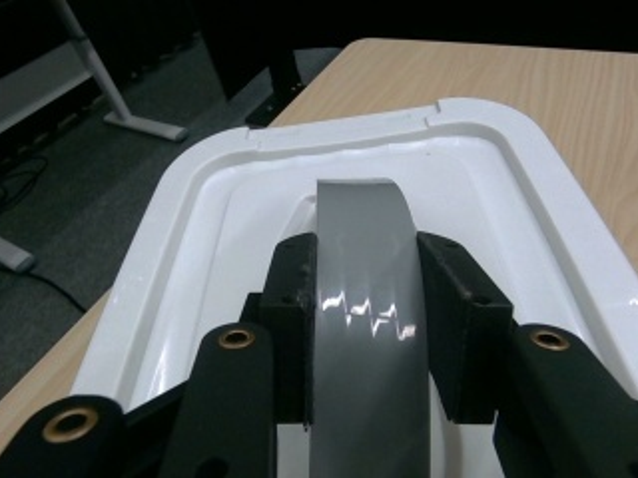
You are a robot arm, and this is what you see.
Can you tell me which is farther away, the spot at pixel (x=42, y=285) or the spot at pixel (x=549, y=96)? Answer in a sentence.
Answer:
The spot at pixel (x=42, y=285) sits farther back.
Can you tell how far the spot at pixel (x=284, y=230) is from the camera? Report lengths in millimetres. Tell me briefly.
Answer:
Around 179 millimeters.
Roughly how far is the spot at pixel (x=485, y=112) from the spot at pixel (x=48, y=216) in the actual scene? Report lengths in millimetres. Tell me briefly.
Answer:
1775 millimeters or so.
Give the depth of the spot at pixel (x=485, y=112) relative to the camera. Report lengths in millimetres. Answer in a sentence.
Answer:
The camera is 198 millimeters from the spot at pixel (x=485, y=112).
